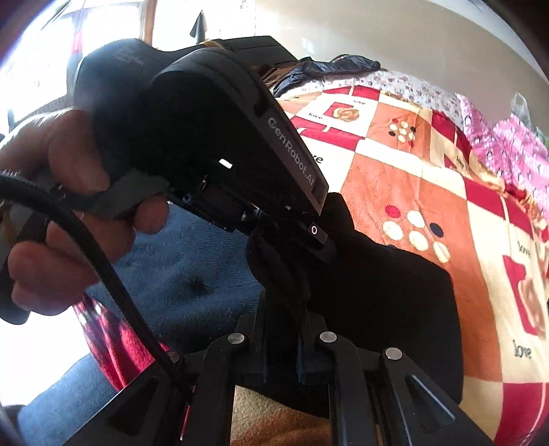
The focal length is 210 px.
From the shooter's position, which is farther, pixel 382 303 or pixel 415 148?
pixel 415 148

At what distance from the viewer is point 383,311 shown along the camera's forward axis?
126 mm

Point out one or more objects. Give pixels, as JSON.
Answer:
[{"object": "black cable", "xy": [103, 268]}, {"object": "pants", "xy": [377, 309]}]

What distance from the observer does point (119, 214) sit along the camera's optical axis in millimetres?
63

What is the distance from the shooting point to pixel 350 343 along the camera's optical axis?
72 mm

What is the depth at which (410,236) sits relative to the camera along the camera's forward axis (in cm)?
24.0

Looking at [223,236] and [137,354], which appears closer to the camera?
[137,354]

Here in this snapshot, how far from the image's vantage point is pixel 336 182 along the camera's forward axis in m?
0.32

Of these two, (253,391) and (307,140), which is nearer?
(253,391)

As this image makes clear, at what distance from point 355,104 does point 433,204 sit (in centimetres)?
67.7

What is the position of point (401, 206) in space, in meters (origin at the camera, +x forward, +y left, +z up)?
(0.288, -0.198, 0.058)

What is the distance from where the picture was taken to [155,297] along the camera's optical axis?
14.2 centimetres

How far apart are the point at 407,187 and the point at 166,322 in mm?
389

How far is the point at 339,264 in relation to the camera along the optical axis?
0.459ft

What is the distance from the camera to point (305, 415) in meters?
0.10

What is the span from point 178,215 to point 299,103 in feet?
2.55

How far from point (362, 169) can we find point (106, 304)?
40.8cm

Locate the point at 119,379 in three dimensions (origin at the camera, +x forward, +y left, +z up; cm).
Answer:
(10.2, 11.9, -10.3)
